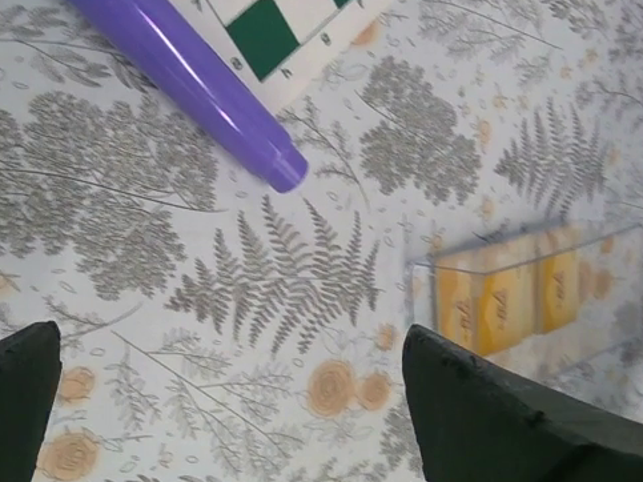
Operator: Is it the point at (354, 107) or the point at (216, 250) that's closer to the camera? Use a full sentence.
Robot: When the point at (354, 107) and the point at (216, 250) are compared by distance to the camera, the closer is the point at (216, 250).
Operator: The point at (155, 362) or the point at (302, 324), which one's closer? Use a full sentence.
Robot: Between the point at (302, 324) and the point at (155, 362), the one more in the foreground is the point at (155, 362).
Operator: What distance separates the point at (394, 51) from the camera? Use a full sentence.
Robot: The point at (394, 51) appears at a camera distance of 39 centimeters.
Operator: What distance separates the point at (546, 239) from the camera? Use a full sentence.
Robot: The camera's distance to the point at (546, 239) comes out to 51 centimeters.
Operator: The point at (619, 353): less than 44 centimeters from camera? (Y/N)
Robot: N
